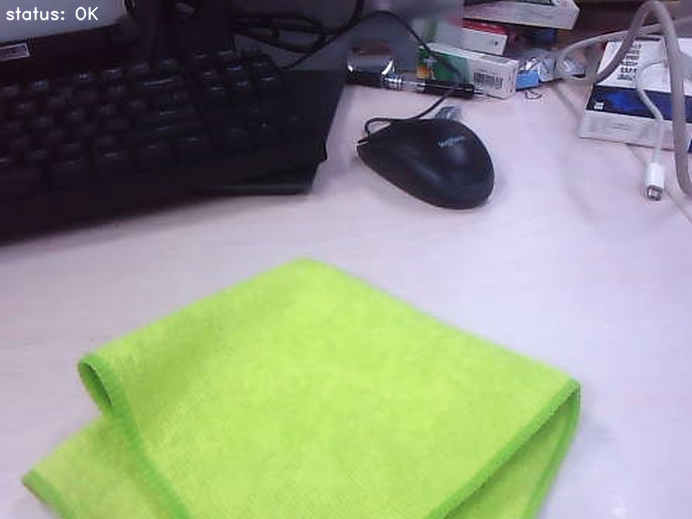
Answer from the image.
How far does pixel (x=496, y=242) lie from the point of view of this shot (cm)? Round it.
37 cm
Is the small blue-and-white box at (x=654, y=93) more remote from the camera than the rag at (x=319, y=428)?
Yes
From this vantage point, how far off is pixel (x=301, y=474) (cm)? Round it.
23 cm
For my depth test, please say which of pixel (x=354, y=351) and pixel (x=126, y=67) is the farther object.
Pixel (x=126, y=67)
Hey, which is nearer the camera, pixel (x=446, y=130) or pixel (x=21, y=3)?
Pixel (x=446, y=130)
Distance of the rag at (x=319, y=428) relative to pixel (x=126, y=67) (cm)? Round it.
33 cm
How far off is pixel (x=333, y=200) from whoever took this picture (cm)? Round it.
42 cm
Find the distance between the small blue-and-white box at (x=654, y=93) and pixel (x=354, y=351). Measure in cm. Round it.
35 cm
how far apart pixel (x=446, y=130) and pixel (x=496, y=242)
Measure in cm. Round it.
9 cm
